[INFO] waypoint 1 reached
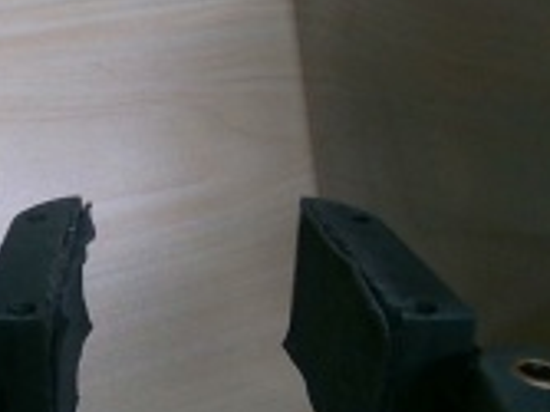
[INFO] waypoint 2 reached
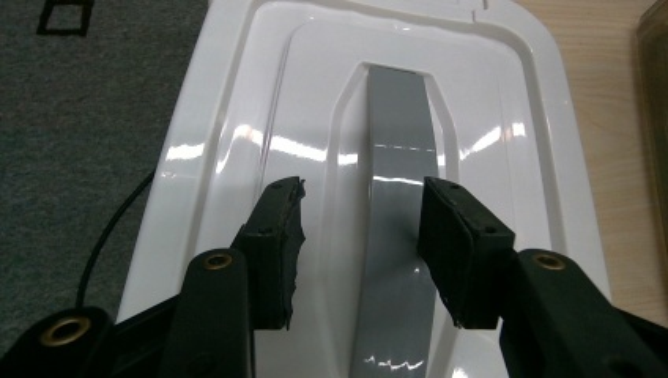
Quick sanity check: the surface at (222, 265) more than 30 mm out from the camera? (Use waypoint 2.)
Yep.
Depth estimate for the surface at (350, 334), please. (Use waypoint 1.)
88 mm.
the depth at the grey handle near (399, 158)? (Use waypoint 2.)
116 mm.
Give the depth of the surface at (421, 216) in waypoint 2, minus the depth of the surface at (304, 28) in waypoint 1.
-139 mm.
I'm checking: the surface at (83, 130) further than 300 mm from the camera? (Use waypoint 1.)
Nope.
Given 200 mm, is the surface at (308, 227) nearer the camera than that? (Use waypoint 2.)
Yep.
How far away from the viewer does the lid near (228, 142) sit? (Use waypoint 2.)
140 mm.
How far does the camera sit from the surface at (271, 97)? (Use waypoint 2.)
150 mm.
